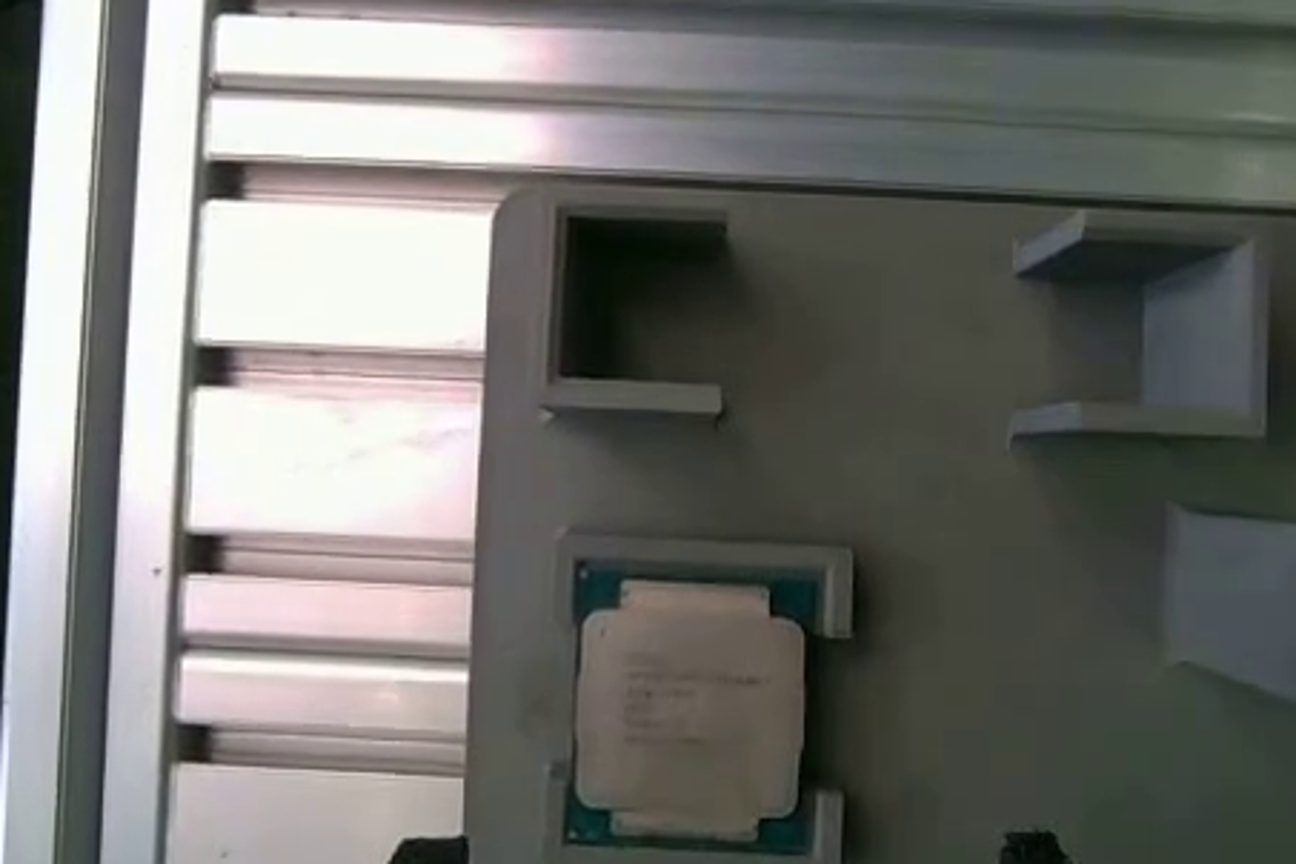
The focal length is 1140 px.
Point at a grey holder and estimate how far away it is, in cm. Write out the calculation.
Pixel: (1194, 278)
Endpoints: (1138, 216), (1138, 433)
Span in pixels = 433 − 216 = 217 px
Actual span ≈ 3.7 cm
Distance = focal length × actual span / span in pixels = 1140 × 3.7 / 217 = 19.4 cm
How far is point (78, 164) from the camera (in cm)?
23.8
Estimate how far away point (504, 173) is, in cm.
24.0
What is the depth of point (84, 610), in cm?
23.7
